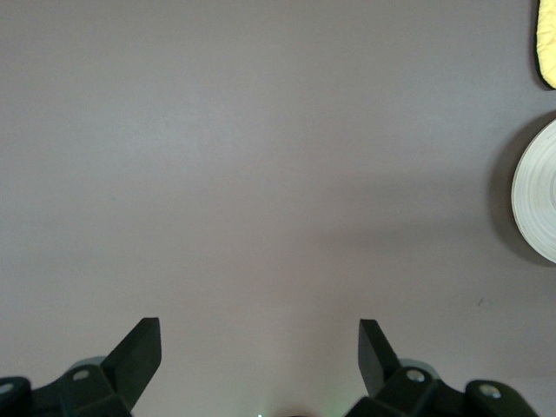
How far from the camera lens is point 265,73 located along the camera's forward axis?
1.993 feet

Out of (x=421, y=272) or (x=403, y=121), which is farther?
(x=421, y=272)

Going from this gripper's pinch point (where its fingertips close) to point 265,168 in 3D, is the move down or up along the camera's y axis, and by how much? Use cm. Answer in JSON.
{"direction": "up", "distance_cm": 14.4}

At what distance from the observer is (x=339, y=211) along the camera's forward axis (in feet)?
2.123

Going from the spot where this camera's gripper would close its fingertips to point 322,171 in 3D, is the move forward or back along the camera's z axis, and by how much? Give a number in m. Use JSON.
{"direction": "forward", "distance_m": 0.470}

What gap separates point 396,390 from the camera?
98 mm

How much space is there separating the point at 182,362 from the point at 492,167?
0.731m

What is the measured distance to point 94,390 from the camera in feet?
0.317

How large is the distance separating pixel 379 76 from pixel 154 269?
0.567 meters

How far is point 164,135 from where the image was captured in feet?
2.068

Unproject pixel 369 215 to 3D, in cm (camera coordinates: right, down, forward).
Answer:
(17.1, 0.5, 64.7)

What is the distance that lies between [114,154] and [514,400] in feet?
2.251

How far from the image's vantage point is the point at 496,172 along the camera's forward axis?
629 mm

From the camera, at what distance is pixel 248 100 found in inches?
24.24

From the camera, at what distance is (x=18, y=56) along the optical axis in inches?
24.12

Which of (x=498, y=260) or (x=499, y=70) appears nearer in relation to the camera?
(x=499, y=70)

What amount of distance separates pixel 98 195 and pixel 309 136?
1.390 feet

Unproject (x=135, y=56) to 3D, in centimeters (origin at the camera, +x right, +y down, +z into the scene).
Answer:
(-26.5, -28.3, 60.8)

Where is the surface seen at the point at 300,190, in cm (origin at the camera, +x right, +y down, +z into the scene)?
(3.7, -4.1, 64.2)

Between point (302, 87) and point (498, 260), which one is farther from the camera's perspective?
point (498, 260)

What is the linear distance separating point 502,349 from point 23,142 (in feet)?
3.407

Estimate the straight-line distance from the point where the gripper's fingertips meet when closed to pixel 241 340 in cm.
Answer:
57.4

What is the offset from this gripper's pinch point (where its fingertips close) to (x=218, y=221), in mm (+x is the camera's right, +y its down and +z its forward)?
(-111, -45, 491)

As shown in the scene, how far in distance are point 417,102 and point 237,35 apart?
0.347 metres

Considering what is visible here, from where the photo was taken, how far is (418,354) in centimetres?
69.3
